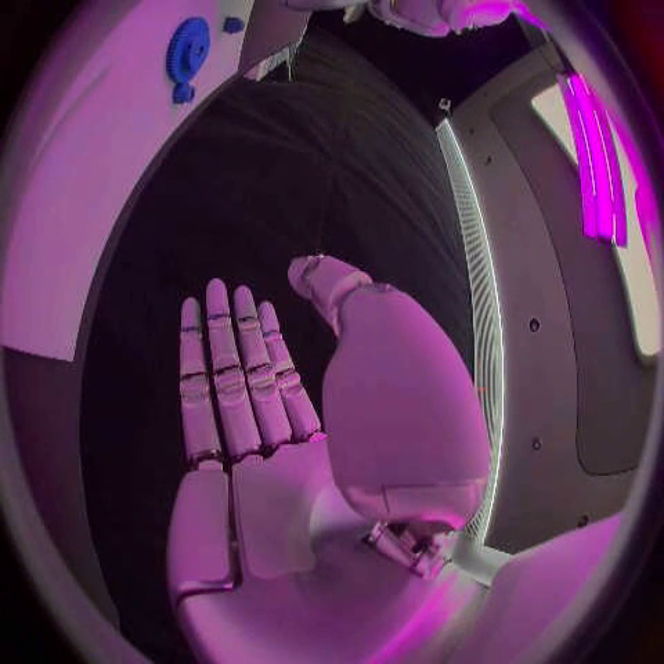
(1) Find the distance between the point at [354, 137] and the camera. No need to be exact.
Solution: 76 centimetres
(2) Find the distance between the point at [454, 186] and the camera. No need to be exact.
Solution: 128 centimetres
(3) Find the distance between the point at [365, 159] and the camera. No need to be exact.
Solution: 77 centimetres
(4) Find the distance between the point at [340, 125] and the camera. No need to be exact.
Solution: 73 centimetres
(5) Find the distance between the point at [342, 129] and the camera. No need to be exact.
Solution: 73 centimetres
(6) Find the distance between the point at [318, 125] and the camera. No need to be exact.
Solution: 66 centimetres
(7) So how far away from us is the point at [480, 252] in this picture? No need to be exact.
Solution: 117 centimetres
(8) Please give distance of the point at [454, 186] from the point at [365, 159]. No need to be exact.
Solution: 117 centimetres
